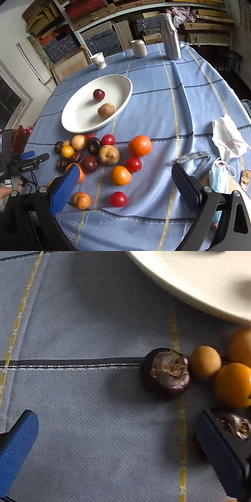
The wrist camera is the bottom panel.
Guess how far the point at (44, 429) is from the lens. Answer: 15.9 centimeters
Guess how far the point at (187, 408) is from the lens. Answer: 16.5 centimeters
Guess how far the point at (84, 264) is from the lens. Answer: 22.1 centimeters
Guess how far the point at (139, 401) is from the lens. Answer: 16.8 centimeters
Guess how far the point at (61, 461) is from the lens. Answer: 15.1 centimeters
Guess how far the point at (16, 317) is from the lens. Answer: 19.6 centimeters
